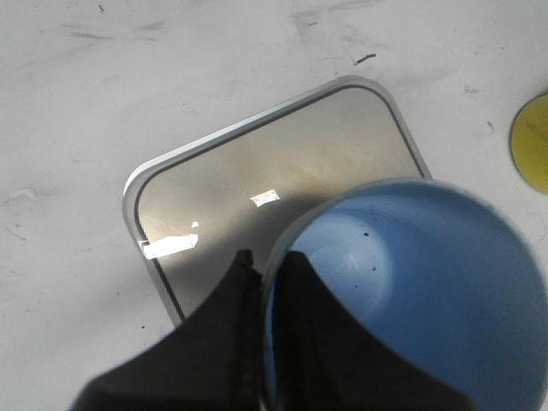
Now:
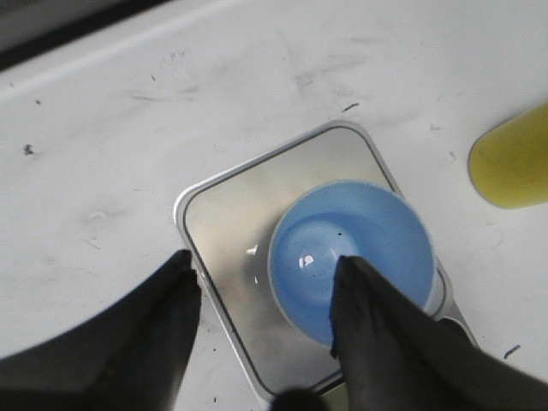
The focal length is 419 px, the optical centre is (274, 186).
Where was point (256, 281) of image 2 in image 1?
hidden
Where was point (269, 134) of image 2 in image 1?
[257, 92]
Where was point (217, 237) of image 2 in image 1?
[182, 233]
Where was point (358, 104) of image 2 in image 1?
[375, 54]
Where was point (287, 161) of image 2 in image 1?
[282, 130]
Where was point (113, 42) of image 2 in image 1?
out of view
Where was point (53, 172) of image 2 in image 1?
out of view
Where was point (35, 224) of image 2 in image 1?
out of view
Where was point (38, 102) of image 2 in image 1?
out of view
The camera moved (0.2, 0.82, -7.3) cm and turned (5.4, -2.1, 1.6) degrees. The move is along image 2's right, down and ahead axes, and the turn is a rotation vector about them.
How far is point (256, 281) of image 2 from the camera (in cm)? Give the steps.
Match in image 1: hidden, so can't triangulate
Depth: about 25.9 cm
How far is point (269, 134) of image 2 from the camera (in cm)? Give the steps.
Match in image 1: (257, 92)
Lens distortion: small
Corrected for the turn = (257, 92) rotated by (-5.4, 2.1, -1.6) degrees = (271, 133)
Parallax in x = 271 - 269 = 2 px, too small to triangulate
Depth: about 31.5 cm
